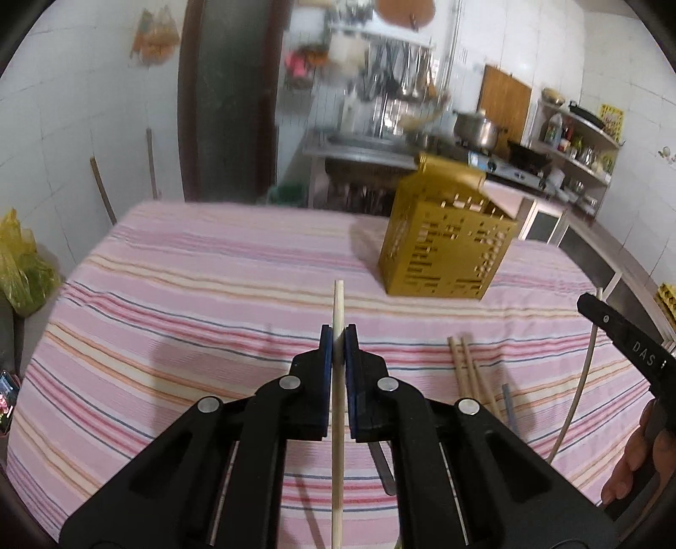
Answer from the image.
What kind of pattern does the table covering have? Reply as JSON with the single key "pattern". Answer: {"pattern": "stripes"}
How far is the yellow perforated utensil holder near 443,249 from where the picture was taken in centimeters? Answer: 28.8 centimetres.
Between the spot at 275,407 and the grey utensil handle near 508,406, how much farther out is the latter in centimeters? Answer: 14.2 centimetres.
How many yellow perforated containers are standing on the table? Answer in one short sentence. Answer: There is one yellow perforated container on the table.
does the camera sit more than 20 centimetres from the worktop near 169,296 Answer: Yep.
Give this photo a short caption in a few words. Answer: Gripper holding a thin stick in a kitchen
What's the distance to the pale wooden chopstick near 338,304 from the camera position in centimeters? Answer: 13.3 centimetres.
